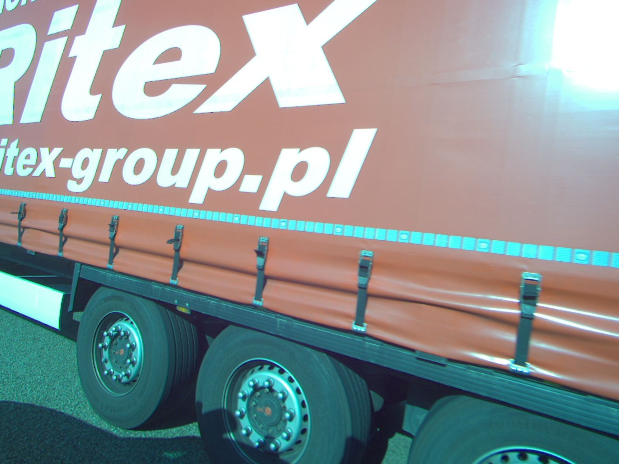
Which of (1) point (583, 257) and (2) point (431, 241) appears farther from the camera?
(2) point (431, 241)

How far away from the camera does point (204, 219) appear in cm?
230

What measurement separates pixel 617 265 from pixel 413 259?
0.86 m

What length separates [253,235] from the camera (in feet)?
8.44

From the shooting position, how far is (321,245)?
94.7 inches

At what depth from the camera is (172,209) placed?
243 cm

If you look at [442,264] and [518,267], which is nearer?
[518,267]

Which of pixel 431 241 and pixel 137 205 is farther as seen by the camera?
pixel 137 205

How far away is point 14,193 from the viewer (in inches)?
138

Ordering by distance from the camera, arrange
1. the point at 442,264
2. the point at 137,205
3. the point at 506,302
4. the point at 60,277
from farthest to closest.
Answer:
the point at 60,277 > the point at 137,205 > the point at 442,264 > the point at 506,302

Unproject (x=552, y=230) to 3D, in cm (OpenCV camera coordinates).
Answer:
(108, -1, 180)

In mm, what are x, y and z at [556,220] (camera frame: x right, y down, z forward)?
(1148, -51, 1882)

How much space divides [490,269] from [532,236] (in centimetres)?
23

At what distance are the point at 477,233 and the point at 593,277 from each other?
20.2 inches

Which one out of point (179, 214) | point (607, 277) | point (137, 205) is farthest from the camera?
point (137, 205)

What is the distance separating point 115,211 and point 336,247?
1.78 meters

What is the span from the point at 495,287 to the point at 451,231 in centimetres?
58

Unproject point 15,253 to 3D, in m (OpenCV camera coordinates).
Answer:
(-3.55, 0.25, 4.44)

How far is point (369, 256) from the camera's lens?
2286 mm

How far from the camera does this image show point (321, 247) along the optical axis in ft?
7.91

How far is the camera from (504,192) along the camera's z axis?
1590 millimetres

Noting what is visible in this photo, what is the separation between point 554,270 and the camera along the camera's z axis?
1741 millimetres

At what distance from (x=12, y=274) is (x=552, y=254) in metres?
7.83
